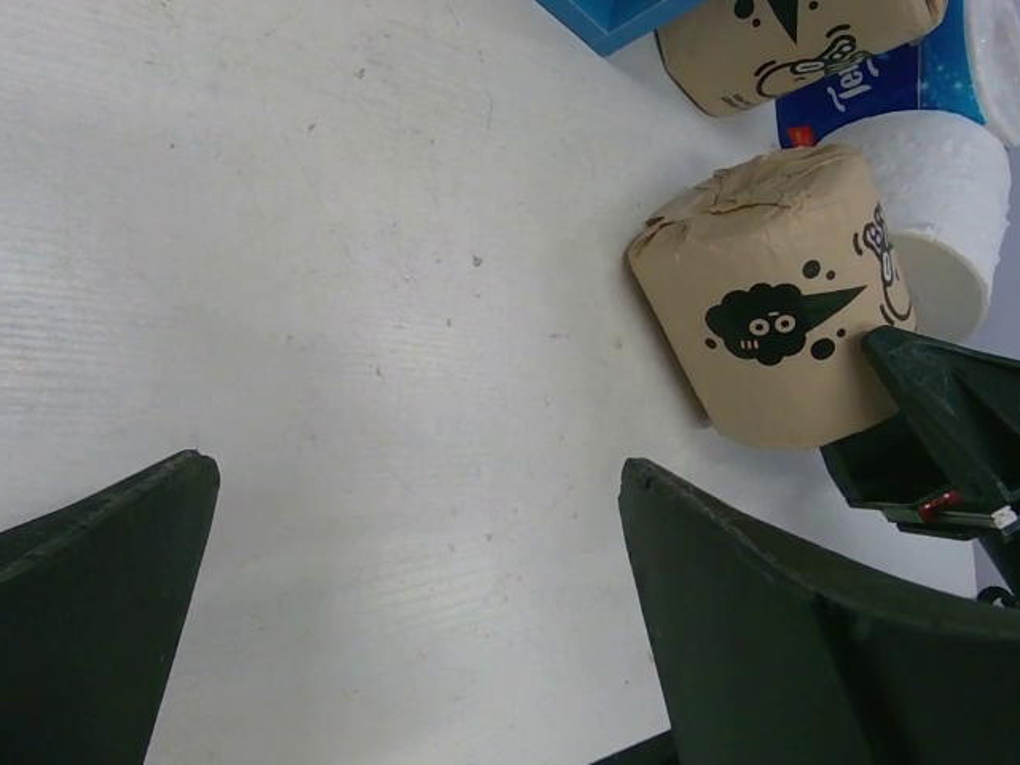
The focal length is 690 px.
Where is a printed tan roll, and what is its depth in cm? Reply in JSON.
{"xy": [762, 262], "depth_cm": 28.7}
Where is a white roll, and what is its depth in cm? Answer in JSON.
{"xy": [936, 158], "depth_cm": 36.9}
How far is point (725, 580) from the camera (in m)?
0.093
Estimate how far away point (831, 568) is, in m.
0.086
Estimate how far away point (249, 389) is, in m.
0.231
